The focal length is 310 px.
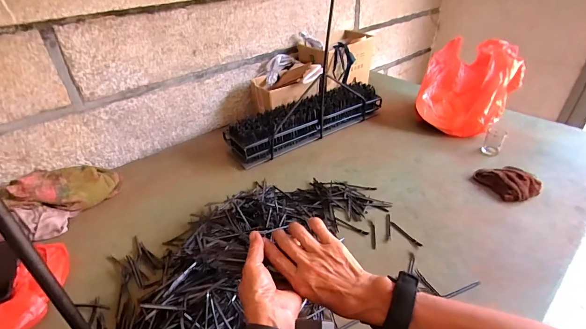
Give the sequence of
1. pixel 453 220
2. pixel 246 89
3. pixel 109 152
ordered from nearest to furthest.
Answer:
pixel 453 220, pixel 109 152, pixel 246 89

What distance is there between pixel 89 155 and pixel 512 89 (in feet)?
4.42

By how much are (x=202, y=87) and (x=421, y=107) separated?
2.447ft

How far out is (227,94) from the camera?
45.06 inches

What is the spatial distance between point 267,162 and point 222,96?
0.34m

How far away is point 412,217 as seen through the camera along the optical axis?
761mm

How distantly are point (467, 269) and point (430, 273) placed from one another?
8.5 cm

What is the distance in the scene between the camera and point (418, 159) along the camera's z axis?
94.0 cm

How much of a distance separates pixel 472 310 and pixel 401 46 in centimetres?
157.1

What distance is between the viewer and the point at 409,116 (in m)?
1.12

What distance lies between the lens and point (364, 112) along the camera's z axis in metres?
1.12

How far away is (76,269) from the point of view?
2.194 feet

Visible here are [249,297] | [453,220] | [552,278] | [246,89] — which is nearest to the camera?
[249,297]

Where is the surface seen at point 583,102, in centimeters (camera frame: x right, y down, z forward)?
(120.9, -26.0, 129.9)

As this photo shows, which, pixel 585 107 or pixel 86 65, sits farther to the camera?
pixel 585 107

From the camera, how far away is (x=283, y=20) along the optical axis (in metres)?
1.17

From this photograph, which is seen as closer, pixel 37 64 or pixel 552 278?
pixel 552 278

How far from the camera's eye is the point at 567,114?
1.37m

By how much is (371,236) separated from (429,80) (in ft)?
2.07

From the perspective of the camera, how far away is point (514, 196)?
769mm

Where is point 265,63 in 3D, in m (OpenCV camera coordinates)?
(-0.105, -0.383, 1.180)

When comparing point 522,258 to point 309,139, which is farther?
point 309,139

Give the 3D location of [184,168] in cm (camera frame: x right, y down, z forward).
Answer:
(-31.7, 1.0, 91.1)
